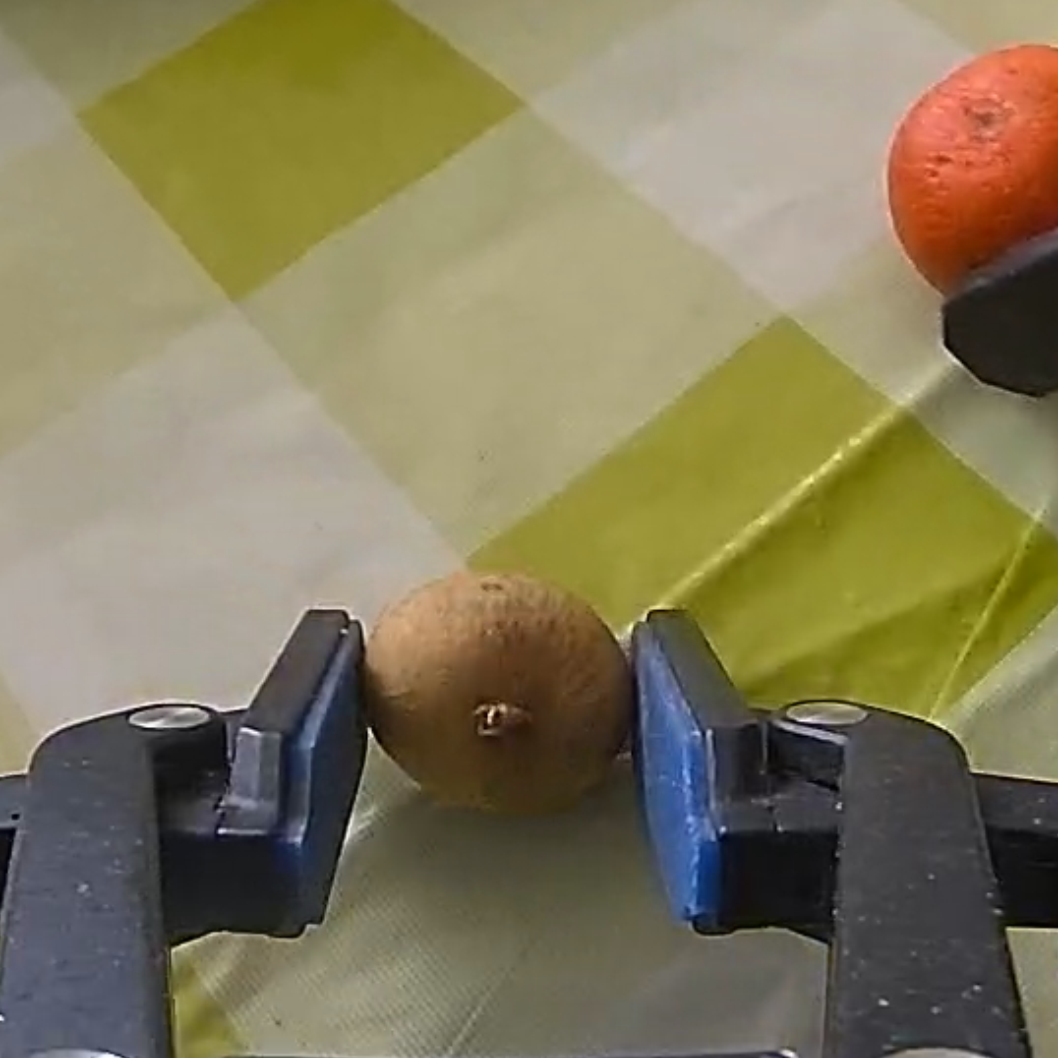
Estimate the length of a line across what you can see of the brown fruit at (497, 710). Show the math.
Real size ≈ 2.4 cm
Edge pixels: (493, 810), (503, 574)
Apparent size = sqrt((503 - 493)^2 + (810 - 574)^2) = 236 px
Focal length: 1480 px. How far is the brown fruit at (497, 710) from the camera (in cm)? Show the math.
Depth = focal length * real size / apparent size = 1480 * 2.4 / 236 = 15.1 cm
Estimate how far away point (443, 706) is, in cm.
14.1
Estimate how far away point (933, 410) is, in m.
0.186
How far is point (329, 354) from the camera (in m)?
0.206
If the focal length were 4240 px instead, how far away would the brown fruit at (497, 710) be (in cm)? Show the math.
Depth = focal length * real size / apparent size = 4240 * 2.4 / 236 = 43.1 cm
